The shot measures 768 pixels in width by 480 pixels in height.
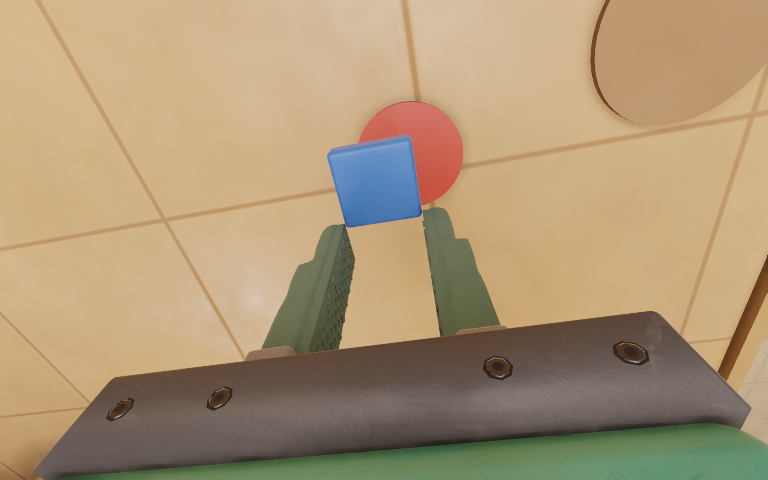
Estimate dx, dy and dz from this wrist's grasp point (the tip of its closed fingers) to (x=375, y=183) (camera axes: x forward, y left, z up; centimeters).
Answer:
(-1.5, 0.5, 2.1)

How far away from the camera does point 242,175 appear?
0.775ft

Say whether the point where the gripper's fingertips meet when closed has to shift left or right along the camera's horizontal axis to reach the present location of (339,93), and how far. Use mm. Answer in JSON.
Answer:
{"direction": "left", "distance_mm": 29}

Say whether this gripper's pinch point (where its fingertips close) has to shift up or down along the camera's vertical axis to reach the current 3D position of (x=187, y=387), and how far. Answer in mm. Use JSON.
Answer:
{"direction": "down", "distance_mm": 31}

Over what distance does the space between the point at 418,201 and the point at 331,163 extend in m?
0.039

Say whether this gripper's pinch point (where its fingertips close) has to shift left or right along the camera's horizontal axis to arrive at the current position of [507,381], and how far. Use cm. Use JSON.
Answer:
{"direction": "right", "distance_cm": 1.8}

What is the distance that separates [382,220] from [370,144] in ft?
0.106

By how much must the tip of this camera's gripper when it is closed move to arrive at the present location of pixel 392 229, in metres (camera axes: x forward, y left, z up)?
(0.102, -0.005, 0.006)

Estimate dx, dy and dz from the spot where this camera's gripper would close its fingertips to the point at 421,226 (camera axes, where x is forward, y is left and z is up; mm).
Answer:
(100, -26, 8)

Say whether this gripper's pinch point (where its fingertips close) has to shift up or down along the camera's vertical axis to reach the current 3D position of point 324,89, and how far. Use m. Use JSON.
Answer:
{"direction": "up", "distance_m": 0.090}

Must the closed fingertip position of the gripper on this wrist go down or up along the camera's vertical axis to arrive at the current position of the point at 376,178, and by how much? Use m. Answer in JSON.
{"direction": "up", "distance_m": 0.023}

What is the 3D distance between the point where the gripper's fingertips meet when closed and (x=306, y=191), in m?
0.110

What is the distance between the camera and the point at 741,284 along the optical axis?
27.1cm

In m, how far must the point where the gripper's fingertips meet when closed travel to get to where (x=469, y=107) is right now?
0.111

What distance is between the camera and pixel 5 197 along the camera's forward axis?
0.250 m

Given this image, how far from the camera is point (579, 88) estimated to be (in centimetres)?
20.3

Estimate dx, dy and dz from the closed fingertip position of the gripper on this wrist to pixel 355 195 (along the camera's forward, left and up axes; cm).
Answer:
(-1.2, 1.3, 1.6)

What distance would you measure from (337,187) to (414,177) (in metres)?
0.032

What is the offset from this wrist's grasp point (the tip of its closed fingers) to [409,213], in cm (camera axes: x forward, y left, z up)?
(-0.9, -0.9, 0.9)

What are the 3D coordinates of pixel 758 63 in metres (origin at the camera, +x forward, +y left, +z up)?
(0.190, -0.210, 0.099)
